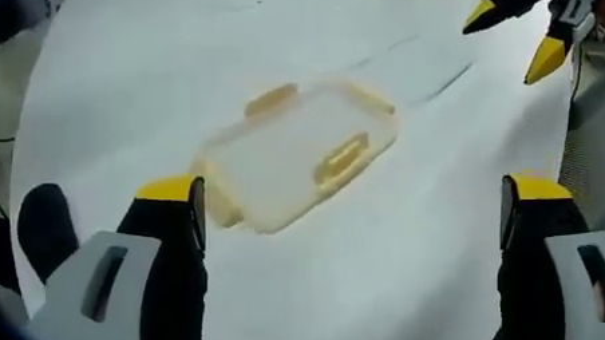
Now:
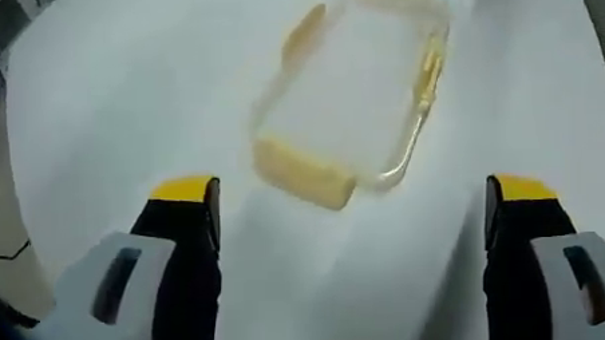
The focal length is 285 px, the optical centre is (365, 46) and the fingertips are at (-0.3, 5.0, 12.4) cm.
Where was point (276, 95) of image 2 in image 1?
[226, 140]
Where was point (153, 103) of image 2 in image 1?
[146, 106]
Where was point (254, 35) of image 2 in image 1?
[243, 88]
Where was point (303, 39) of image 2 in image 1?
[270, 105]
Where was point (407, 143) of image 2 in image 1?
[297, 212]
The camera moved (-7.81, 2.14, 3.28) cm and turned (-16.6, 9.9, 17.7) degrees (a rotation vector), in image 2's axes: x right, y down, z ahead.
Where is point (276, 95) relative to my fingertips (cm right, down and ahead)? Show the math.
In image 1: (226, 140)
Lens distortion: too large to triangulate
Depth by eye ≈ 19.8 cm
Right of the camera ≈ -6.4 cm
Down from the camera ≈ 3.5 cm
From the fingertips = (right, down, depth) − fingertips = (-6.4, 3.5, 19.8) − (-0.3, 5.0, 12.4) = (-6.1, -1.5, 7.4) cm
Between the fingers? no
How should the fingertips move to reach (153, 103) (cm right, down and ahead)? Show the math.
In image 1: (146, 106)
Lens distortion: too large to triangulate
Depth by eye ≈ 19.3 cm
Right of the camera ≈ -18.4 cm
Down from the camera ≈ 4.9 cm
From the fingertips = (right, down, depth) − fingertips = (-18.4, 4.9, 19.3) − (-0.3, 5.0, 12.4) = (-18.1, -0.1, 6.9) cm
Between the fingers? no
